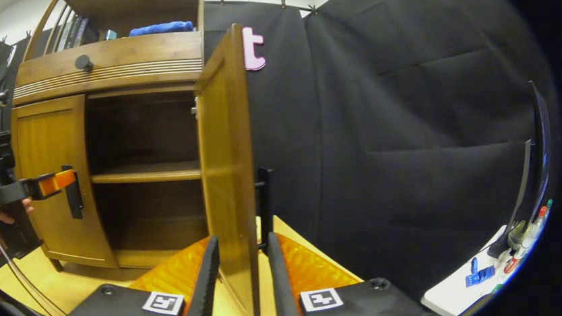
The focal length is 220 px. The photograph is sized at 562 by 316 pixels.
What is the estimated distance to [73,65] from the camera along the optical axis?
0.289 metres

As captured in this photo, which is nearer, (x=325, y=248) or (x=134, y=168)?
(x=134, y=168)

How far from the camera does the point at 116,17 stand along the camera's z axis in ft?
1.622

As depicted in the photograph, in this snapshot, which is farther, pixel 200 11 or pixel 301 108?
pixel 301 108

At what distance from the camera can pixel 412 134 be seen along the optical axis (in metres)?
0.717

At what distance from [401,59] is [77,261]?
1.373 meters

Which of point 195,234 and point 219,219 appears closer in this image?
point 219,219

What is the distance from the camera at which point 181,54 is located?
1.307ft

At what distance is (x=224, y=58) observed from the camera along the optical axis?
0.203 meters

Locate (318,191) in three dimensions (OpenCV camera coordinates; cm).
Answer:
(20.2, 20.1, 111.8)

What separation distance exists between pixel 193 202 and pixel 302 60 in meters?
0.967

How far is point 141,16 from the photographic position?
0.556 metres

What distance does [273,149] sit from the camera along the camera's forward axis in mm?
1052

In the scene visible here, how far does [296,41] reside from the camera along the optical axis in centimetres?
104.4

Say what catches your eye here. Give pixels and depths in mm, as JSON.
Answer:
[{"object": "cabinet", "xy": [110, 65], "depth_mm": 333}]

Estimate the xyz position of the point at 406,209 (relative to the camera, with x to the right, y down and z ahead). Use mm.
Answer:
(516, 239, 745)

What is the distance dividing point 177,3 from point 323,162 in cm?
108.0

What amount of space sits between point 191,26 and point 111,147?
1.918ft
